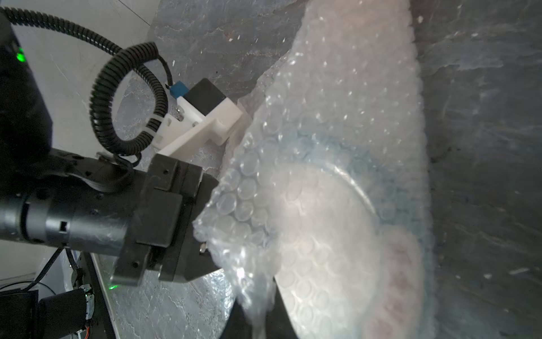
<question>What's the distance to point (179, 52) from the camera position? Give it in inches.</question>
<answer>Approximately 12.4 in</answer>
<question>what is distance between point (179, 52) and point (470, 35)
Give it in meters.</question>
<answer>Approximately 0.350 m</answer>
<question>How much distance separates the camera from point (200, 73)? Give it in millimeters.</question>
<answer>Approximately 278 mm</answer>
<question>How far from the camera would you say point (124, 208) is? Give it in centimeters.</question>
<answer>Approximately 11.9 cm</answer>
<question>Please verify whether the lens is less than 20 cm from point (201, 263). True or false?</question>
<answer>True</answer>
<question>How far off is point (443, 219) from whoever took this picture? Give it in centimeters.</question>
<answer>Approximately 12.2 cm</answer>
